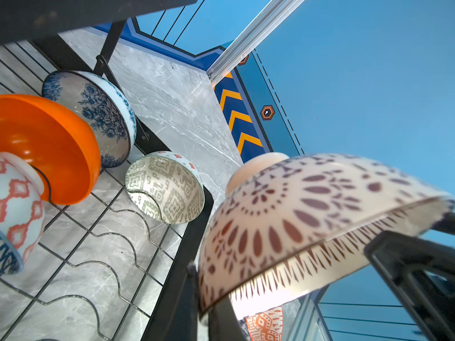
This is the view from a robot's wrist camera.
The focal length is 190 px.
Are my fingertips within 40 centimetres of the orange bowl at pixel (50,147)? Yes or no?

yes

